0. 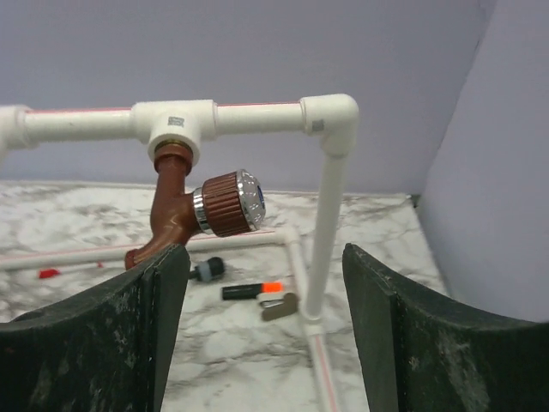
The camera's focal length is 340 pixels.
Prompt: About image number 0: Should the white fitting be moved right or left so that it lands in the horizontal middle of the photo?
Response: right

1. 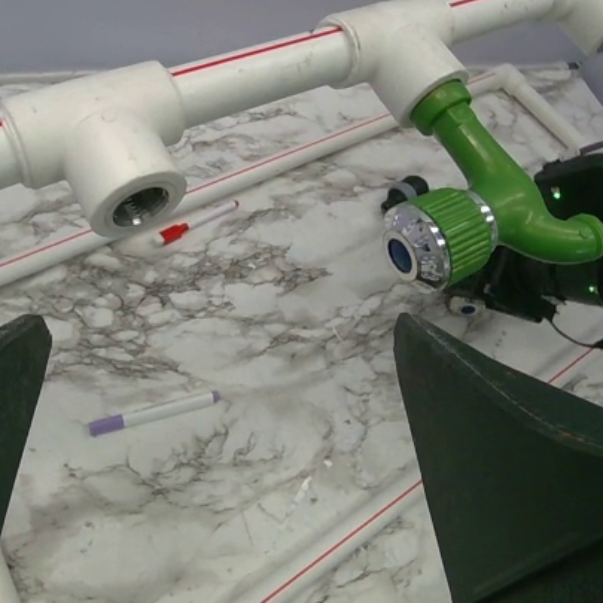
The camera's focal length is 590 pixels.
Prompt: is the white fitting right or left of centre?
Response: right

